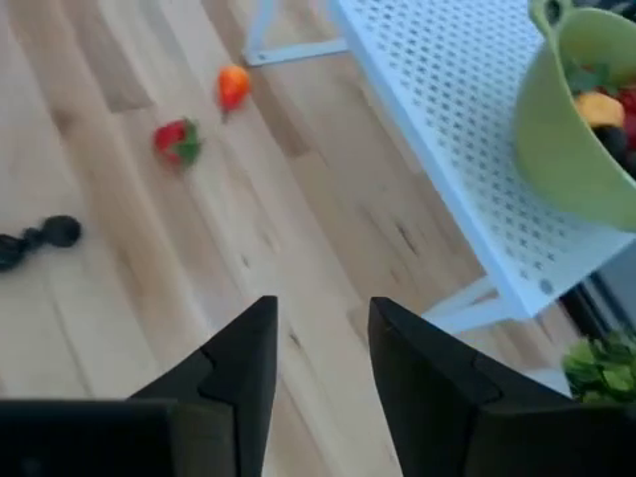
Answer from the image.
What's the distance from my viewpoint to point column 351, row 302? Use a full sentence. Point column 351, row 302 lies at roughly 37.4 centimetres from the camera.
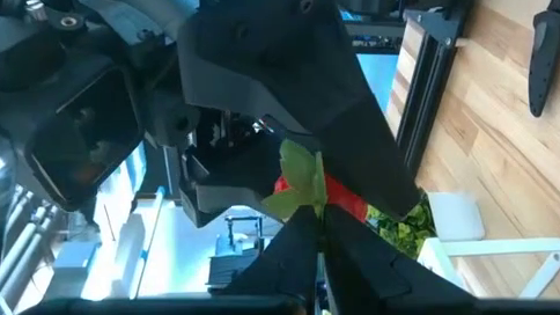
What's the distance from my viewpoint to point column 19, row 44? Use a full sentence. Point column 19, row 44 lies at roughly 11.9 centimetres from the camera.
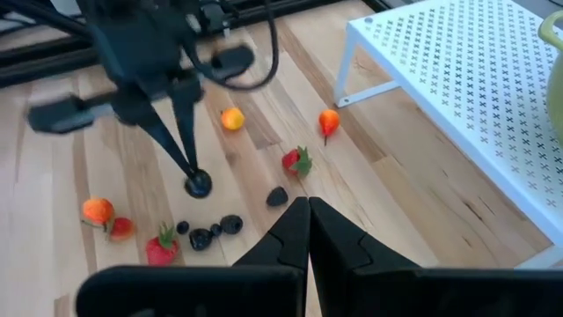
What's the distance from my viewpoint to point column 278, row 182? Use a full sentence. Point column 278, row 182 lies at roughly 37.3 centimetres from the camera.
